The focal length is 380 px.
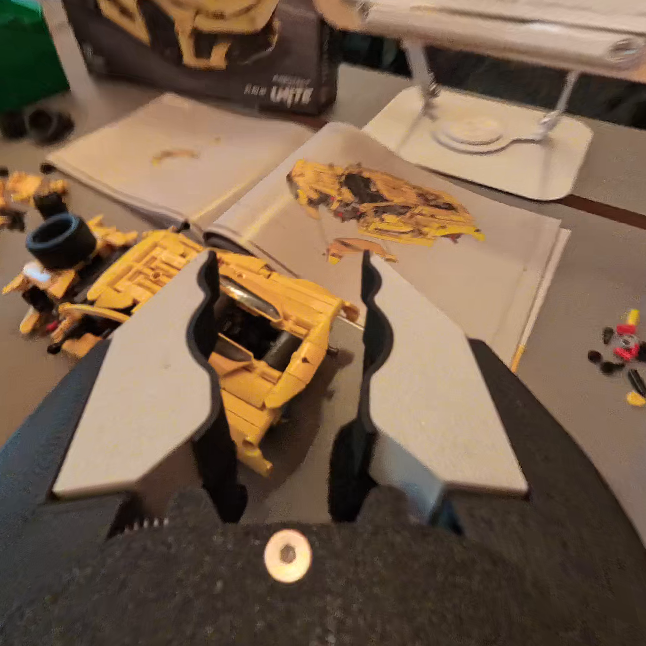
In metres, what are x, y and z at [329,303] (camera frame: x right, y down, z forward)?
(0.003, -0.014, 0.245)

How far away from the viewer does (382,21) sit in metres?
0.301

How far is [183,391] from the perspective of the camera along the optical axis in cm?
7.7

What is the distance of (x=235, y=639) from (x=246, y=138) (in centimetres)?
44.2

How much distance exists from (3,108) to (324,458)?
0.627 m

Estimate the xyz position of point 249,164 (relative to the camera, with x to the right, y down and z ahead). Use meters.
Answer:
(-0.077, -0.164, 0.372)

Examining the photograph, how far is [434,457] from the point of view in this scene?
69 millimetres

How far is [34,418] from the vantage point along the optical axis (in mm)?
70

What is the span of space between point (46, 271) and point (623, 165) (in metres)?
0.545

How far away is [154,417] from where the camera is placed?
0.072 meters

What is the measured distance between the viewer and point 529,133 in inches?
16.74

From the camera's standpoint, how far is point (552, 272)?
321mm

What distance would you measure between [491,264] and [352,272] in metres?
0.117

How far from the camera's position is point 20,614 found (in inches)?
1.76

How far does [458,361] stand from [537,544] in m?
0.037

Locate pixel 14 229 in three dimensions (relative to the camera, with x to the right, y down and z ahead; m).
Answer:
(-0.310, -0.095, 0.350)

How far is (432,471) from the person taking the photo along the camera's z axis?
2.64 inches
